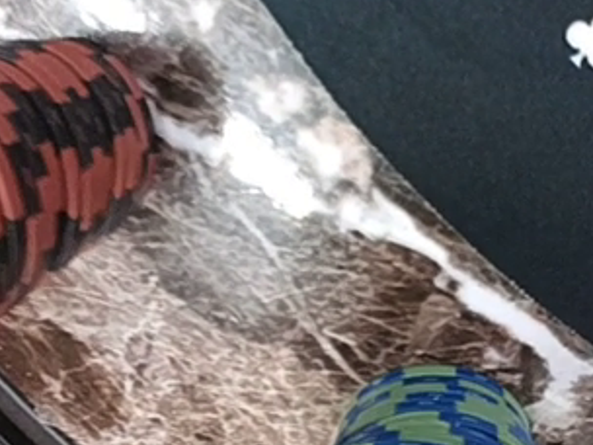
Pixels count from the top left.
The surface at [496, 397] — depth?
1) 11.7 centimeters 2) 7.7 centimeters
1)
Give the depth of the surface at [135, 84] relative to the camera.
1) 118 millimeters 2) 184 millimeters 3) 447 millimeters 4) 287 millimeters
1)
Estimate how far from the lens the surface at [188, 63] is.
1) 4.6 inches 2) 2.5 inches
1)
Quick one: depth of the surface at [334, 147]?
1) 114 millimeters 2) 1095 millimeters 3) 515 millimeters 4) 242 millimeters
1)
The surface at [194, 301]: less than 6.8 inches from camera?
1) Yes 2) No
1)
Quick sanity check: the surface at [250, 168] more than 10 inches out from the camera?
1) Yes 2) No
2)
